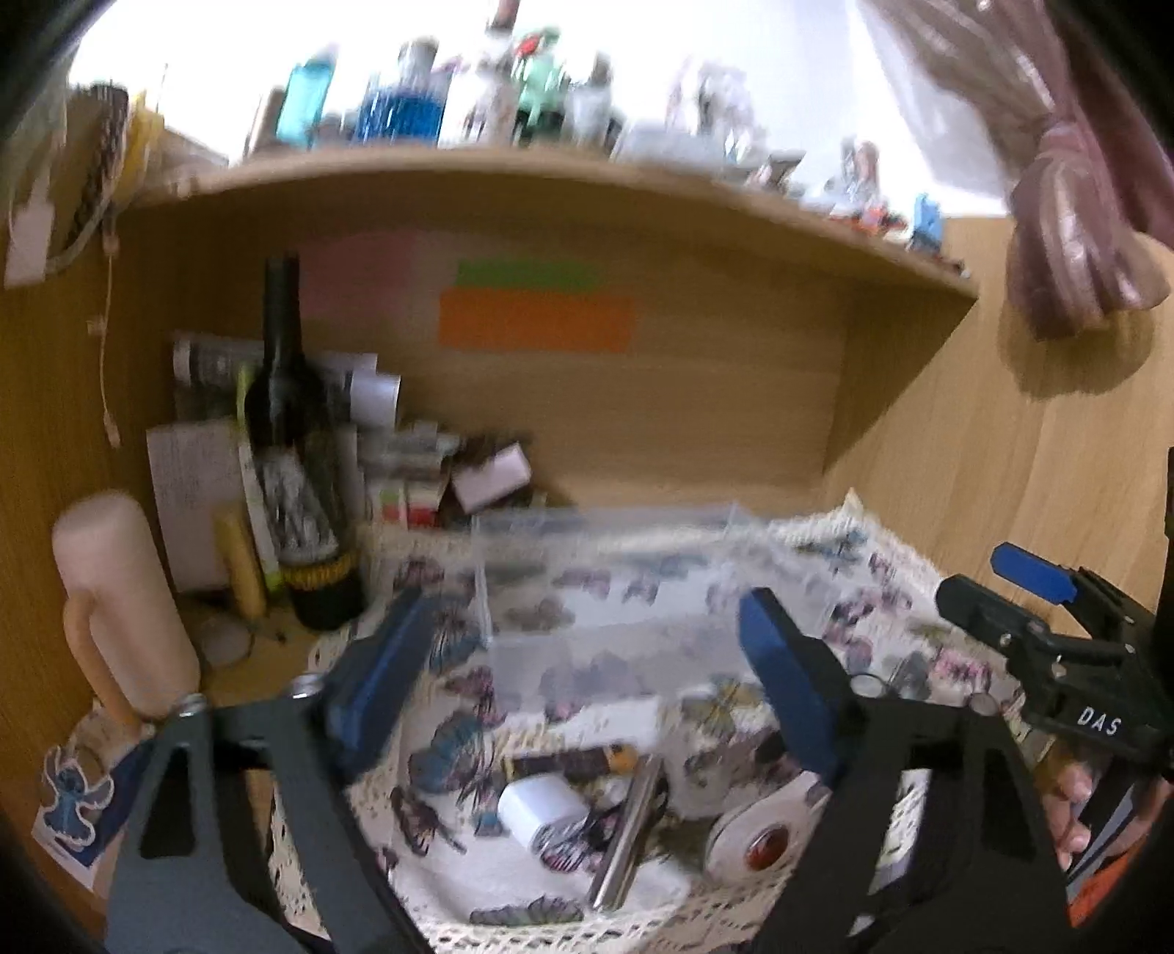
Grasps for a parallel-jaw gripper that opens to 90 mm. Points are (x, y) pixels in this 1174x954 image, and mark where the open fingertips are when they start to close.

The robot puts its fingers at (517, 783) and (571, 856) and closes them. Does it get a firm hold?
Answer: Yes

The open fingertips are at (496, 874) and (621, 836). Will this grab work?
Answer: No

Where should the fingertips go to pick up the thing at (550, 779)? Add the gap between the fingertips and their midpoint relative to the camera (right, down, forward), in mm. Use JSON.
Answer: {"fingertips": [[506, 773], [576, 871]], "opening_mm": 72, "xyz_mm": [-25, 179, 181]}

